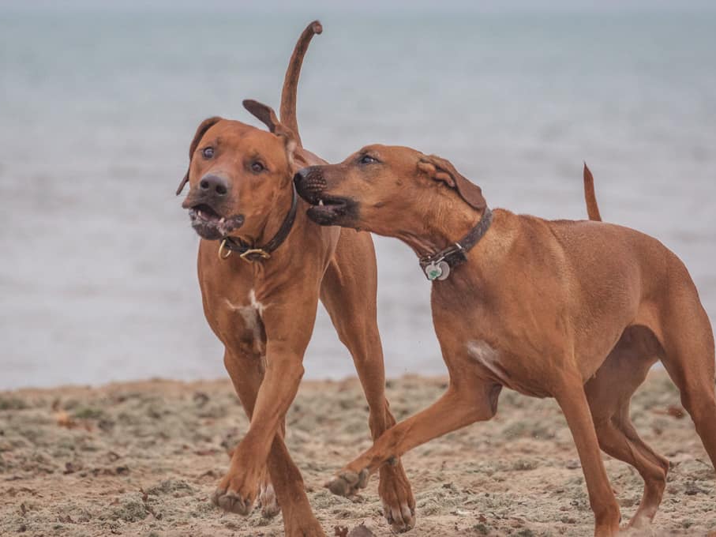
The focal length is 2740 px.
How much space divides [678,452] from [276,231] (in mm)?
4957

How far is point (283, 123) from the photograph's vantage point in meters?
14.0

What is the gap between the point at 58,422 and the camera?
18.1m

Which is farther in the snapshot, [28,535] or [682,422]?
[682,422]

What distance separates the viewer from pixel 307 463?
16296 millimetres

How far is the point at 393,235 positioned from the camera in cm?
1140

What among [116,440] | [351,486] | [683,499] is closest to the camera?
[351,486]

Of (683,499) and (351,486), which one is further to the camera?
(683,499)

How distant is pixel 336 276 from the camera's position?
42.7ft

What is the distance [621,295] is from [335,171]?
1.53m

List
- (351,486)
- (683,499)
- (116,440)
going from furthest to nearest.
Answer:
(116,440) → (683,499) → (351,486)

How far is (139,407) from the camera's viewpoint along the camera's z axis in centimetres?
1906

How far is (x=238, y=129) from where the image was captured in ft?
38.2

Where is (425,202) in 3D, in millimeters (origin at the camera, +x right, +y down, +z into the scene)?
(280, -272, 11282)

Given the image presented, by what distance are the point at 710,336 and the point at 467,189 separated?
1.70 m

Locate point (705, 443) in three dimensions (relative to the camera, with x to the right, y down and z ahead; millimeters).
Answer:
(1584, 798, 12488)

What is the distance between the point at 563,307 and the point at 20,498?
4141mm

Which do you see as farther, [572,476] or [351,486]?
[572,476]

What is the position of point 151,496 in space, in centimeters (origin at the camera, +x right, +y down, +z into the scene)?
(-108, 119, 1425)

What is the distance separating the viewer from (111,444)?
1732cm

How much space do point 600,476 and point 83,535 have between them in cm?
265

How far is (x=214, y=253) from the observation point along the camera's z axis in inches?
472

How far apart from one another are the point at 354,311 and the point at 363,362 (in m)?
0.39
